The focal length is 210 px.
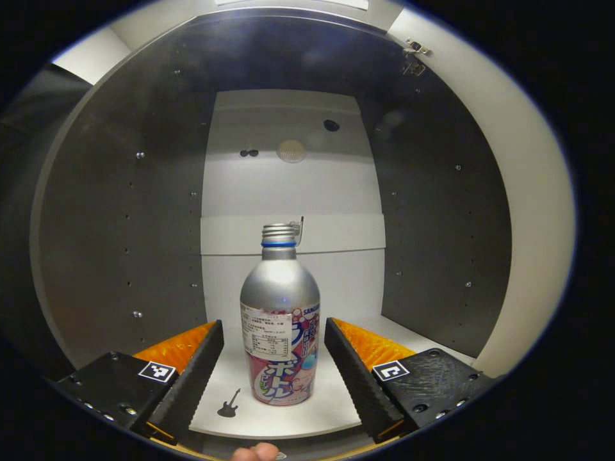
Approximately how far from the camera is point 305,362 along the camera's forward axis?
11.9 cm

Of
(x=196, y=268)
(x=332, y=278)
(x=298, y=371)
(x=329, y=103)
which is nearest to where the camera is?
(x=298, y=371)

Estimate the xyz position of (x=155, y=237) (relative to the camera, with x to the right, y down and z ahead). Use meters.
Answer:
(-0.155, 0.008, 0.168)

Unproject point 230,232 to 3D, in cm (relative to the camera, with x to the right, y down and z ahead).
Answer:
(-12.3, 0.3, 31.0)

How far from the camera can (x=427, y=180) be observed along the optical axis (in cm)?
25.1

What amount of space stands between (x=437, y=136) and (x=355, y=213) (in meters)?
0.21

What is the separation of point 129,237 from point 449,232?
344 mm

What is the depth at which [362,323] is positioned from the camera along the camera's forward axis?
0.33 m

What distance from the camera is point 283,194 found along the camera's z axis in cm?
34.0

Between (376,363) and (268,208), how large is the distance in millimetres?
294

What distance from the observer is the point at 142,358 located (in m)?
0.06

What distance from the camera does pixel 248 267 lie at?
0.31 m

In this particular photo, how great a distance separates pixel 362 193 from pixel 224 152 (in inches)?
10.74

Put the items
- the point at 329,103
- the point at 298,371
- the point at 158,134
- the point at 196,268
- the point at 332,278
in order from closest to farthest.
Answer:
the point at 298,371
the point at 158,134
the point at 196,268
the point at 332,278
the point at 329,103

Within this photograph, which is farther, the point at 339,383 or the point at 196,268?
the point at 196,268

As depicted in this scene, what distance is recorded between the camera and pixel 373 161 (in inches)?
15.42

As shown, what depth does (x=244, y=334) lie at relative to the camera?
0.12 metres

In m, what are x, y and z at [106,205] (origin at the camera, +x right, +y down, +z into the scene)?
(-0.141, -0.021, 0.091)

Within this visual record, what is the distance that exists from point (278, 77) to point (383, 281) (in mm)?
528

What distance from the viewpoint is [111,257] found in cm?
9.7

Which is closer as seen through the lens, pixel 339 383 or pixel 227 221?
pixel 339 383

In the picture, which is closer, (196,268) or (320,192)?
(196,268)

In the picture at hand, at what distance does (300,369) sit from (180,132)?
332 millimetres
